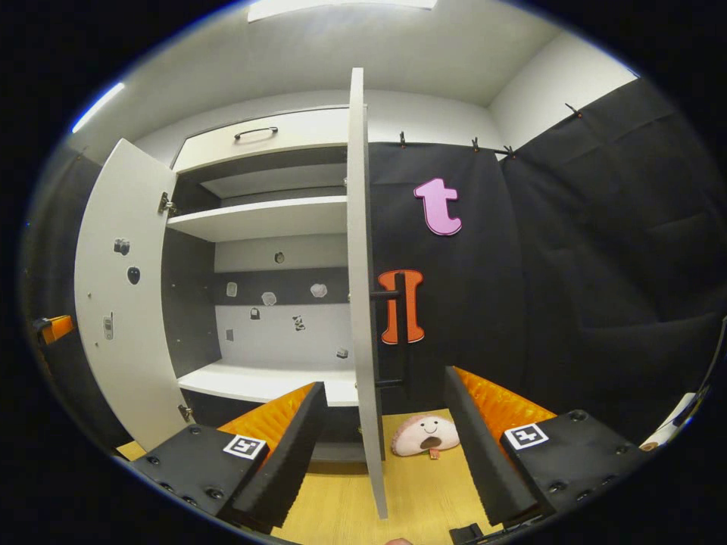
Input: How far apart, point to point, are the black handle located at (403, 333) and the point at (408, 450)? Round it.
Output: 46 centimeters
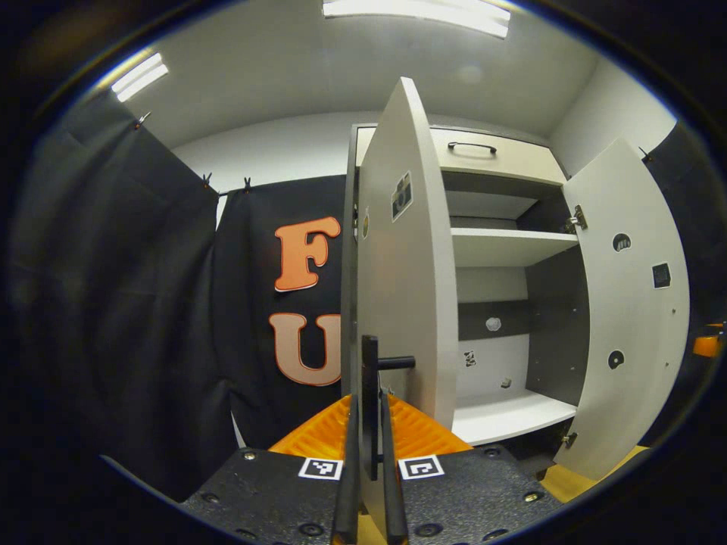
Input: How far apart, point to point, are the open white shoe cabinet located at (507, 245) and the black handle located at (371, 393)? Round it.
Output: 42 centimeters
